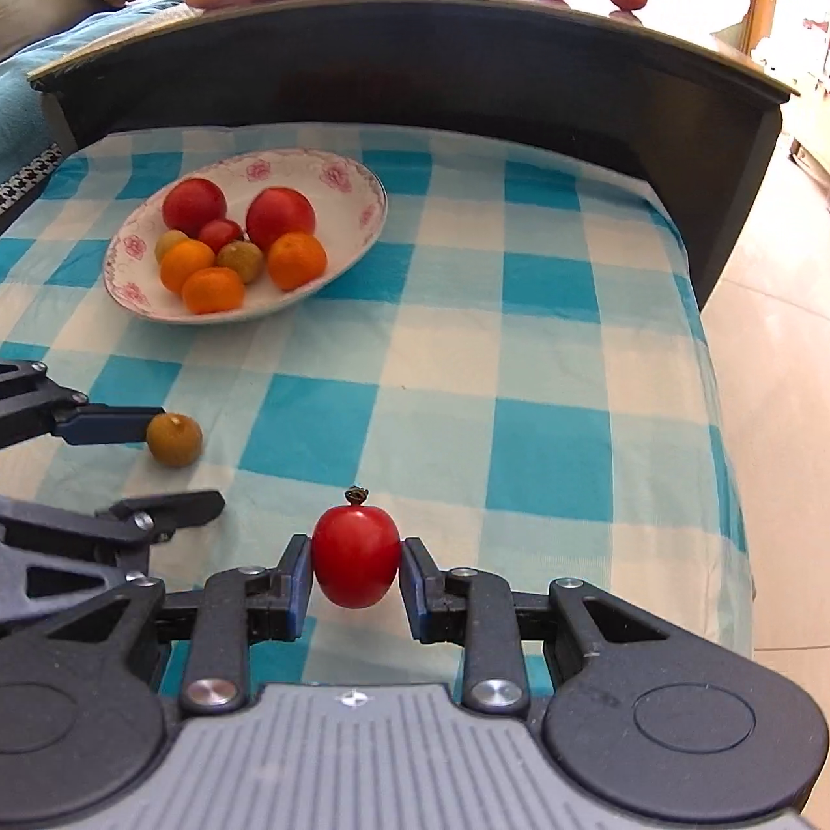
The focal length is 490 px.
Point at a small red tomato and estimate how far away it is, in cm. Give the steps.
Position in the image: (356, 556)
Edges: (320, 588), (391, 517)
Span in pixels = √((391 − 320)² + (588 − 517)²) = 100 px
Actual span ≈ 3.0 cm
Depth = focal length × actual span ÷ span in pixels = 490 × 3.0 ÷ 100 = 14.7 cm
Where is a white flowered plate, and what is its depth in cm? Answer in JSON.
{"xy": [362, 217], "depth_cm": 27.9}
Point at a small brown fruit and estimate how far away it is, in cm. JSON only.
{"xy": [174, 439], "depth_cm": 21.0}
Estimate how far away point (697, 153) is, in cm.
25.5
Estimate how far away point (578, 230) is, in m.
0.278
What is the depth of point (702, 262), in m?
0.334
